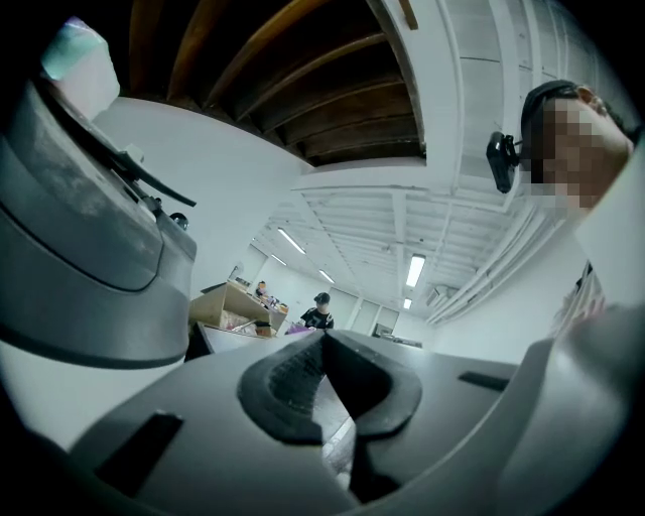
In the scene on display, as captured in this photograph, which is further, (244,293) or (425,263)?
(425,263)

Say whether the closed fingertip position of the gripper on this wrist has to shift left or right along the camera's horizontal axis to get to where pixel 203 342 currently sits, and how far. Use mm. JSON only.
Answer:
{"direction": "left", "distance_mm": 335}

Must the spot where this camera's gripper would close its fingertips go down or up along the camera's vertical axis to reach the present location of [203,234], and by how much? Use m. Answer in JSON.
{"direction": "up", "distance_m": 0.223}

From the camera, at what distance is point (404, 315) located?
4668 millimetres

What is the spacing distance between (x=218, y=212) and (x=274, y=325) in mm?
3883

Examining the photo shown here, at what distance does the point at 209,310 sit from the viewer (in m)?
0.703

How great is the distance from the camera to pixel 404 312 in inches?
186.36

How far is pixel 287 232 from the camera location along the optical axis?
13.068 ft

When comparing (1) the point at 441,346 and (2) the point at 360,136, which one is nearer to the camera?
(2) the point at 360,136

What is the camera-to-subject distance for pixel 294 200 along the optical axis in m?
2.648

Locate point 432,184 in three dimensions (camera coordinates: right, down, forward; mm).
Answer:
(947, -609, 1078)

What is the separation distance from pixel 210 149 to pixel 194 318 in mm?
1186

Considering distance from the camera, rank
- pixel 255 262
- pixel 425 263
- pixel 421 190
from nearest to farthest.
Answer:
pixel 421 190 < pixel 425 263 < pixel 255 262

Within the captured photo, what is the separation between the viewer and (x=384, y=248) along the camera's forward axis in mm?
2162

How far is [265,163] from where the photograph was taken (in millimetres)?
1268

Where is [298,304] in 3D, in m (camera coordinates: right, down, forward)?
(-0.864, 1.760, 5.192)

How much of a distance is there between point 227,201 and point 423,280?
3458 mm

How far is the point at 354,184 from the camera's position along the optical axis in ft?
5.078

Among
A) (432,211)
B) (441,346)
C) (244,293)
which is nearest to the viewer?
(244,293)

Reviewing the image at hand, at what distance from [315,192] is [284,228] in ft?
5.937

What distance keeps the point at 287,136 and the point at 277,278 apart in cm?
487.3

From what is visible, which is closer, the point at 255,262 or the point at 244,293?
the point at 244,293

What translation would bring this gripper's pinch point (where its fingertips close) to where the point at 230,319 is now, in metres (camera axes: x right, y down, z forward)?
(-0.625, 0.378, 0.763)

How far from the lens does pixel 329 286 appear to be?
18.635 ft

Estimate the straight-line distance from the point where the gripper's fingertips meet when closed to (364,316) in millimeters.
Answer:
5732

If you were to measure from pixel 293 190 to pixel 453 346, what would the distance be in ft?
14.903

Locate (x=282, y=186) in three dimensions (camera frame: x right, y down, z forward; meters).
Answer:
(-0.437, -0.738, 1.529)
